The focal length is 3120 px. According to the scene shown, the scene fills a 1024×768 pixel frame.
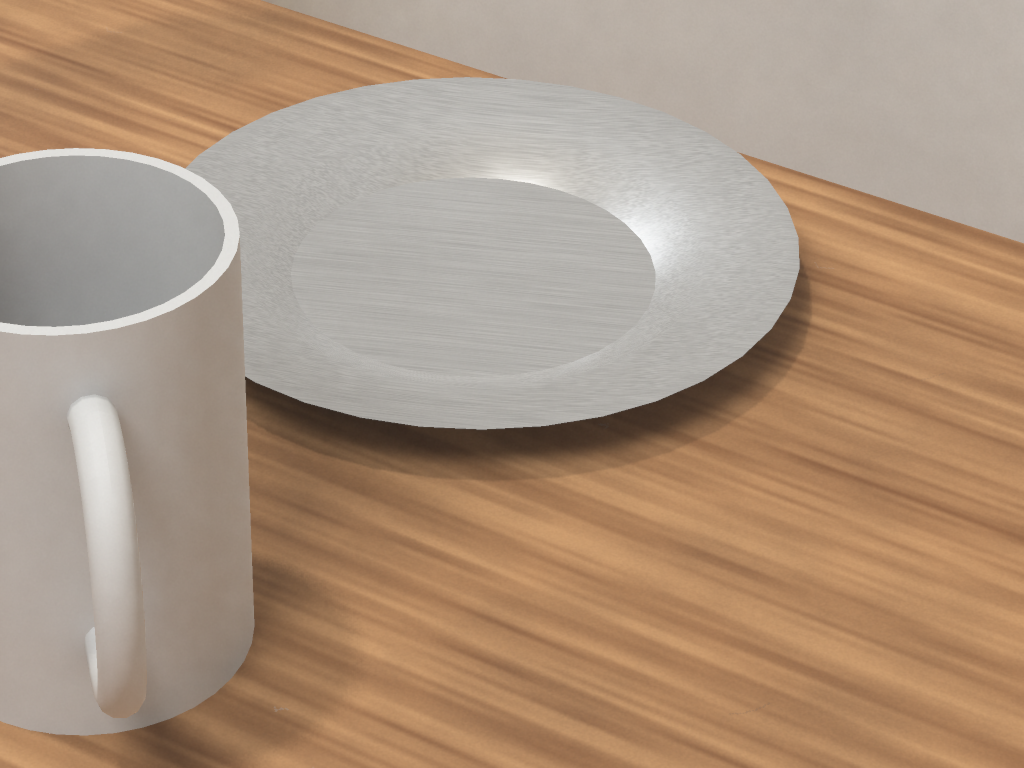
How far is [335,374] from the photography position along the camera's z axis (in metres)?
0.755

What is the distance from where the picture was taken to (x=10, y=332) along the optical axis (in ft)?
1.984

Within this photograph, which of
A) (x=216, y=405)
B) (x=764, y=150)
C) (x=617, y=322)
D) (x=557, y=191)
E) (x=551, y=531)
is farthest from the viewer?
(x=764, y=150)

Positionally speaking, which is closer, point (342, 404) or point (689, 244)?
point (342, 404)

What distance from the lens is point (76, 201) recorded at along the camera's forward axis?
0.666 metres

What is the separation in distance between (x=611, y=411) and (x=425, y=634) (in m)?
0.080

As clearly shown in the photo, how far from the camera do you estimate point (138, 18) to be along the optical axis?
92.4 cm

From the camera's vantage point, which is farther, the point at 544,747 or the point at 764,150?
the point at 764,150

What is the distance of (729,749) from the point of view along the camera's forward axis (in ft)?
2.177

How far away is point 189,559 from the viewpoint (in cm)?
64.9

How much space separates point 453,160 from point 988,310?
151mm

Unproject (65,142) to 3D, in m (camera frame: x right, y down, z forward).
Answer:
(-0.124, -0.067, 0.864)

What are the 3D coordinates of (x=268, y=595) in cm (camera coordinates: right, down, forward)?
(-5.5, 4.8, 70.3)

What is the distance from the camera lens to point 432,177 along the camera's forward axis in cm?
84.4

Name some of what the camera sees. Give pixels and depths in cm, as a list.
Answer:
- mug [115, 434]: 60.2 cm

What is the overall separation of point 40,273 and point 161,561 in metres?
0.074

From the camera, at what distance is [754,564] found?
0.716 m

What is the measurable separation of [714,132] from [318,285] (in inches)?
9.20
